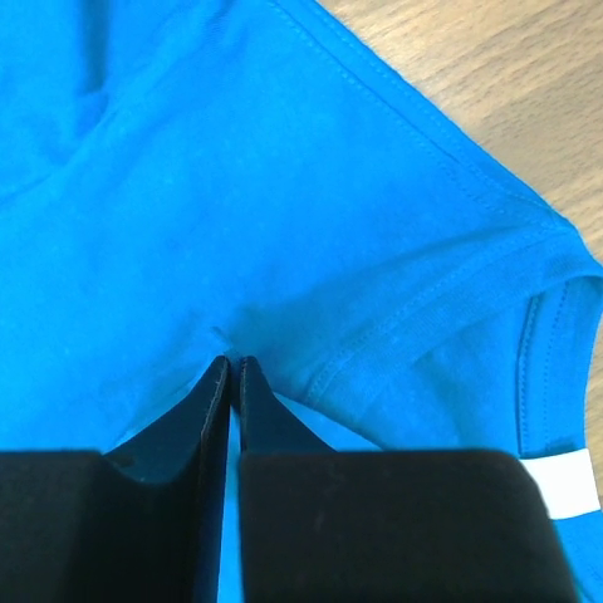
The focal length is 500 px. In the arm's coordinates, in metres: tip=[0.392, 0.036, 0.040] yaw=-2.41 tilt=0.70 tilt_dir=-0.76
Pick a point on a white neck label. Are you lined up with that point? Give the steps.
White neck label: pixel (562, 476)
Where the gripper would land if lowered straight down: (241, 350)
Gap right in the picture ≈ 0.113 m
Gap up in the picture ≈ -0.046 m
Picture right, in the arm's axes = (cos(yaw), sin(yaw)) = (cos(-2.41), sin(-2.41)) = (-0.744, -0.668)
Picture up, in the arm's axes = (-sin(yaw), cos(yaw)) = (0.668, -0.744)
Move = gap right × picture right + gap up × picture up = 0.113 × (-0.744, -0.668) + (-0.046) × (0.668, -0.744) = (-0.115, -0.041) m
Target = tip + move = (0.392, 0.036) + (-0.115, -0.041) = (0.277, -0.005) m
Length of the move = √((-0.115)² + (-0.041)²) = 0.122 m
Lined up (within 0.02 m)? 0.122 ≥ 0.02, so no
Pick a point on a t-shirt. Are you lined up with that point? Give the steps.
T-shirt: pixel (118, 194)
Where the gripper would land if lowered straight down: (241, 350)
Gap right in the picture ≈ -0.039 m
Gap up in the picture ≈ 0.054 m
Picture right, in the arm's axes = (cos(yaw), sin(yaw)) = (cos(-2.41), sin(-2.41)) = (-0.744, -0.668)
Picture up, in the arm's axes = (-sin(yaw), cos(yaw)) = (0.668, -0.744)
Move = gap right × picture right + gap up × picture up = -0.039 × (-0.744, -0.668) + 0.054 × (0.668, -0.744) = (0.065, -0.014) m
Target = tip + move = (0.392, 0.036) + (0.065, -0.014) = (0.457, 0.022) m
Length of the move = √(0.065² + (-0.014)²) = 0.066 m
Lined up (within 0.02 m)? 0.066 ≥ 0.02, so no
